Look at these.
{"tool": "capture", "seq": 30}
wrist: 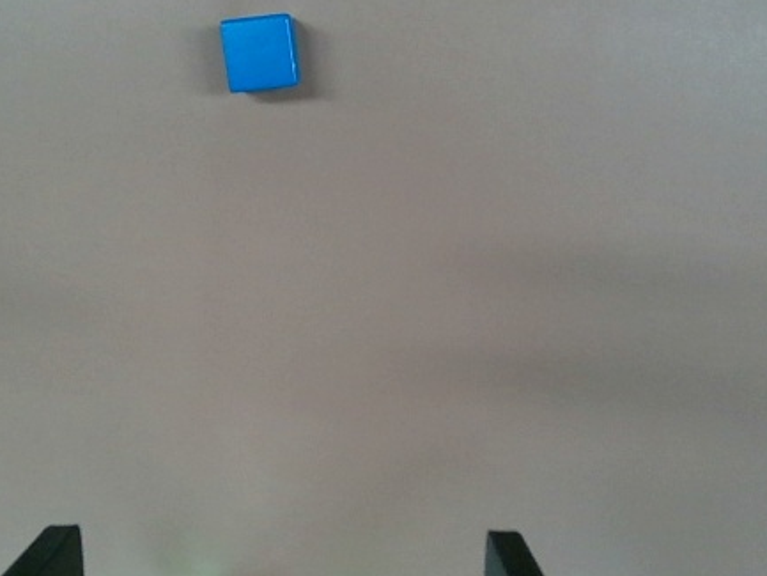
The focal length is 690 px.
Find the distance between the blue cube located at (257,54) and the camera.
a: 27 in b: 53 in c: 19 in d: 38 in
c
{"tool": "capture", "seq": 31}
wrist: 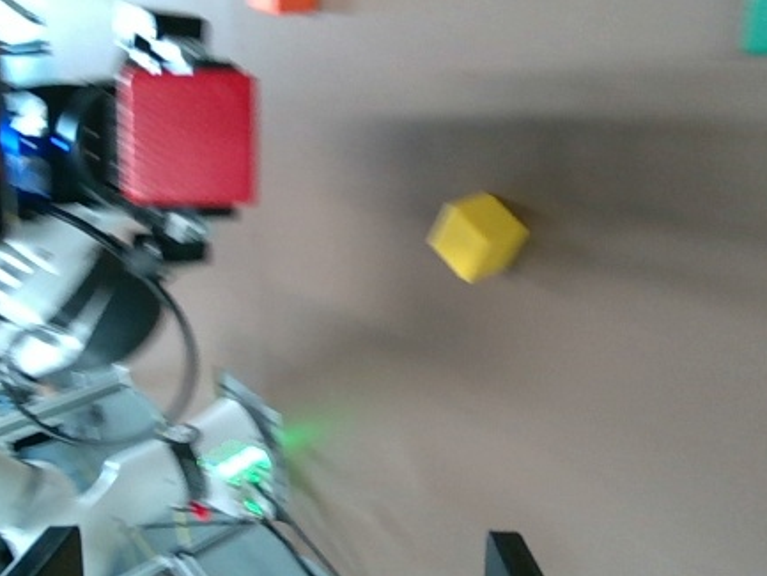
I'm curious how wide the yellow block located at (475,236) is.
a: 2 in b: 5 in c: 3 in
c
